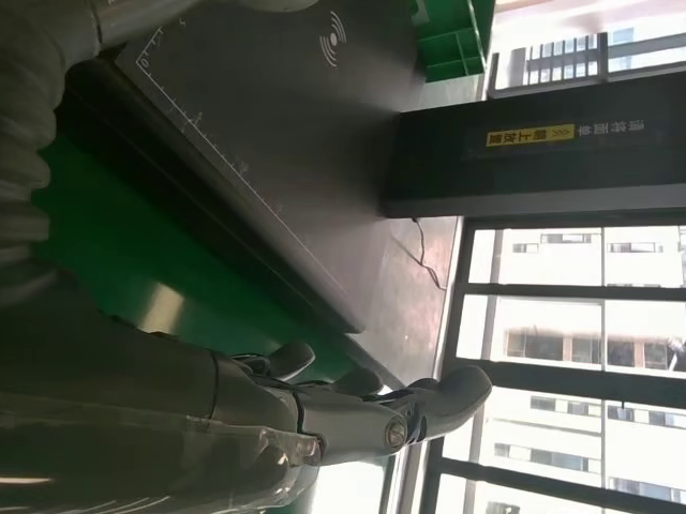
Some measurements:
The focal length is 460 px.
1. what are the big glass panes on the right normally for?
letting in daylight
2. How far off is the point at <643, 114> from whoever took this picture (cm)? Round it.
44 cm
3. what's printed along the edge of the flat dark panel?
a white ruler scale
4. need distance the spot located at <607, 139> to the point at <622, 100>
I need it in cm. Round it.
5 cm
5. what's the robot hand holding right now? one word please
nothing
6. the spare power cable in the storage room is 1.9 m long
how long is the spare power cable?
1.9 m long
